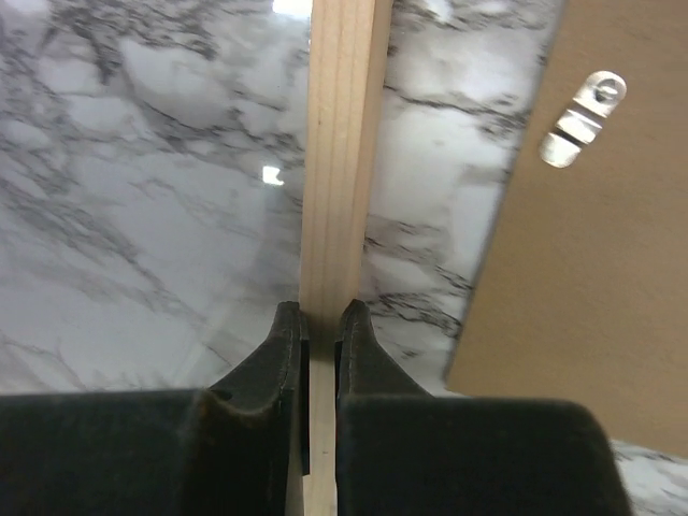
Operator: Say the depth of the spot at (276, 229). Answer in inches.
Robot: About 6 inches
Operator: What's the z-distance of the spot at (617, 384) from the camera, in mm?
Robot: About 139 millimetres
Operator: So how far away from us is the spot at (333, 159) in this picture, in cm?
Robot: About 11 centimetres
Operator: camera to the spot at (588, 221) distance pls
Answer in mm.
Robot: About 118 millimetres
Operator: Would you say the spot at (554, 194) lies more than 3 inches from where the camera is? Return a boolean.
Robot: True
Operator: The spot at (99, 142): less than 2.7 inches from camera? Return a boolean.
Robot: False
